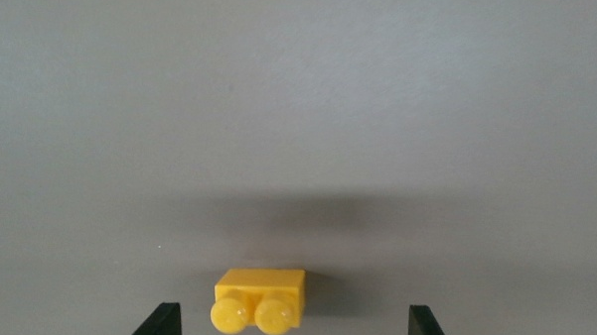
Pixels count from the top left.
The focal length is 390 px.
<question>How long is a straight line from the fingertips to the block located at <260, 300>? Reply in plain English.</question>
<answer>Looks like 0.123 m.</answer>
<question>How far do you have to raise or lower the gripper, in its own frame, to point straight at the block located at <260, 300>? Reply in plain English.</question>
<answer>Move 0.044 m down.</answer>
